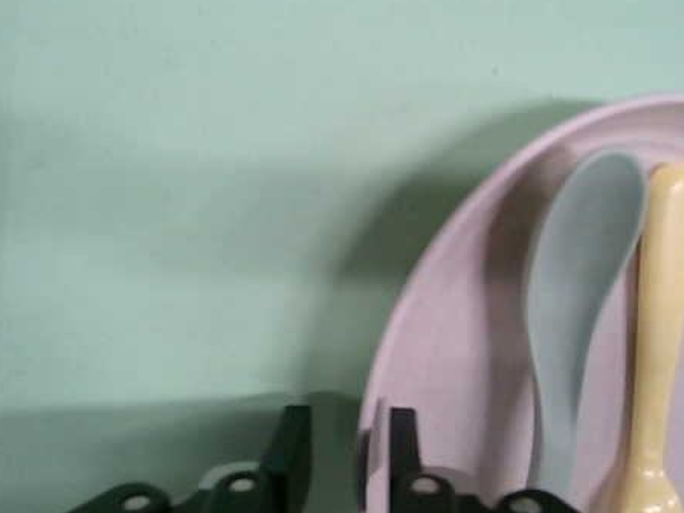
The gap between the jaw tips and the tray at (200, 101) is about 0.105 m.
For the fingertips to be even with the spoon at (590, 228), the arm must advance 0.011 m.
To point right at the spoon at (590, 228), I need to shift 0.069 m right and 0.065 m up.
